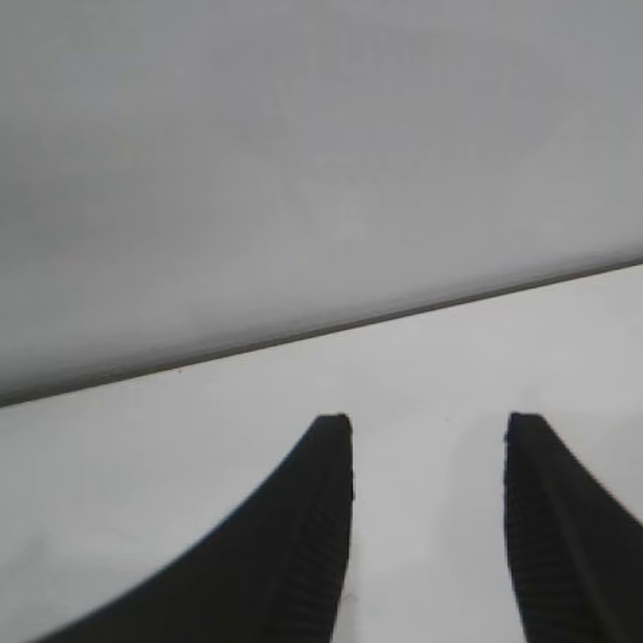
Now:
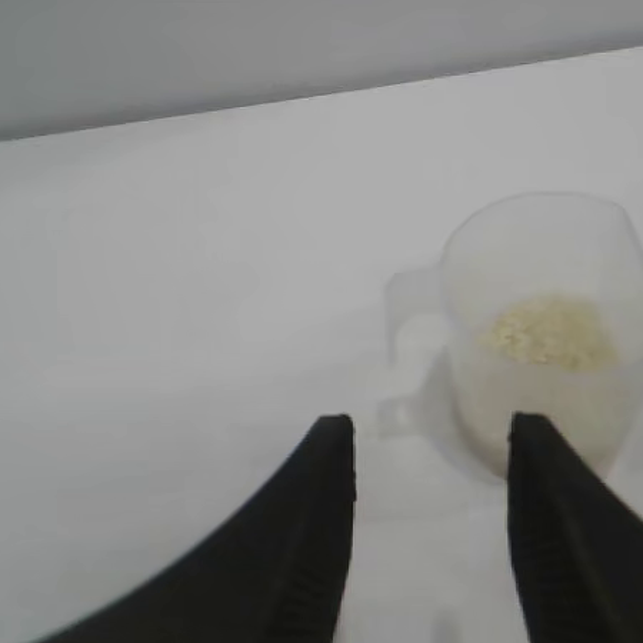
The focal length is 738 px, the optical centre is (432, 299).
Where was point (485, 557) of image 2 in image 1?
out of view
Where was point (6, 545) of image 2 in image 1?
out of view
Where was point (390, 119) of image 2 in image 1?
[196, 468]
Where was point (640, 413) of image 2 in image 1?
out of view
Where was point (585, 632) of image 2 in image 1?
on the gripper
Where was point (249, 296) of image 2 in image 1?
out of view
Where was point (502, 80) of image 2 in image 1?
[365, 370]
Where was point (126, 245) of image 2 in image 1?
out of view
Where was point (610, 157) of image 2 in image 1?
hidden
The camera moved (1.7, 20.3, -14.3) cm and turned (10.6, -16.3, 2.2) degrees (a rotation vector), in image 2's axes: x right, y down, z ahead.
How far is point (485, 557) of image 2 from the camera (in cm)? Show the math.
In image 1: out of view, so can't triangulate
Estimated depth ≈ 23.4 cm
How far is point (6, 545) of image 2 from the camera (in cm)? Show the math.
In image 1: out of view, so can't triangulate
Estimated depth ≈ 23.9 cm
